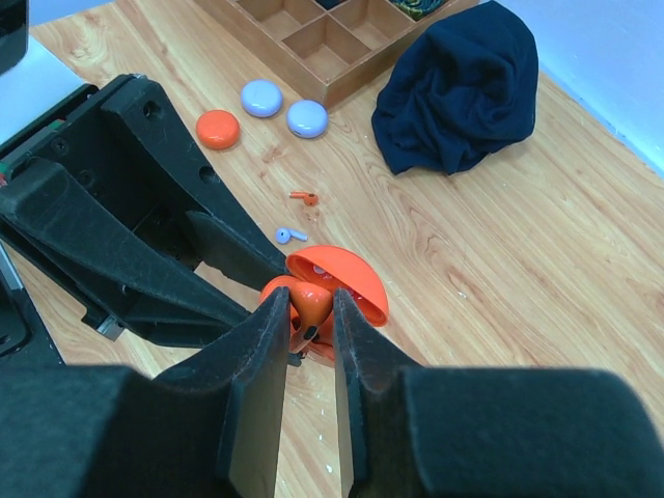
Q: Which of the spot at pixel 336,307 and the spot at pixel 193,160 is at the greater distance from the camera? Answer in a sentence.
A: The farther one is the spot at pixel 193,160.
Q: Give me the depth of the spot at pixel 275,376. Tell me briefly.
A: Somewhere near 11.2 centimetres.
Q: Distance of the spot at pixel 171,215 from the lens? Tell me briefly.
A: Roughly 18.8 centimetres.
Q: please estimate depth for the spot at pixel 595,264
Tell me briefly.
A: Estimated at 47.2 centimetres.
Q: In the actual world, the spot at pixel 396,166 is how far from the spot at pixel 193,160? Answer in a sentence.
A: That's roughly 34.1 centimetres.
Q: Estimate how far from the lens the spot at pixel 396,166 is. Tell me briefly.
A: Looks like 47.1 centimetres.
